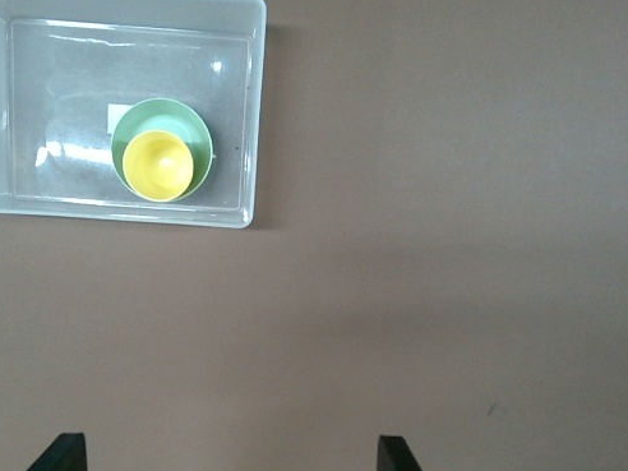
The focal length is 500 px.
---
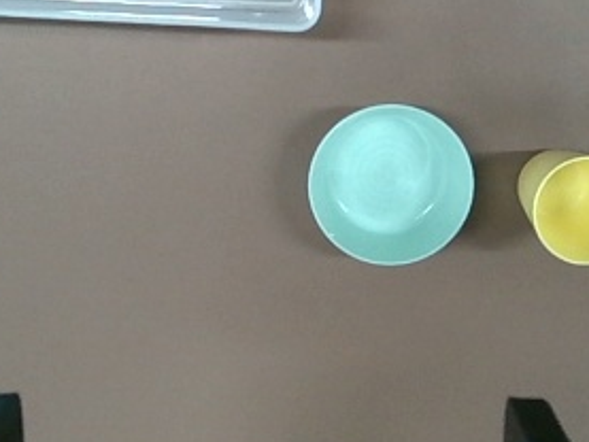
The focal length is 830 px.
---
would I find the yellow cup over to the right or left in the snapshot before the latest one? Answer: left
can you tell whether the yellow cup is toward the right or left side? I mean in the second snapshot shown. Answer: right
